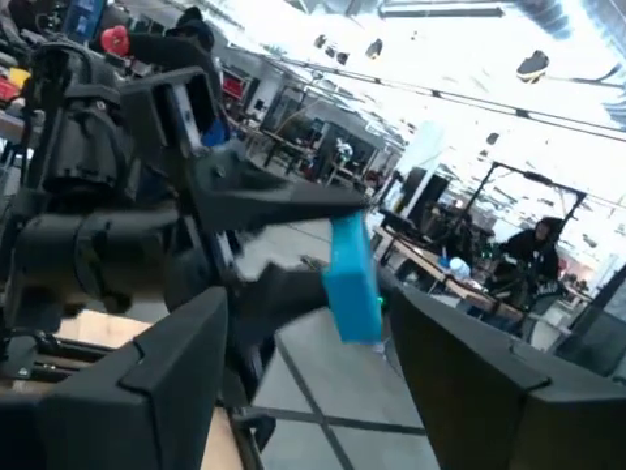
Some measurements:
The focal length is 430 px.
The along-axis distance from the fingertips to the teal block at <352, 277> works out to 43 mm.
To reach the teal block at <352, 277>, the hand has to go right.
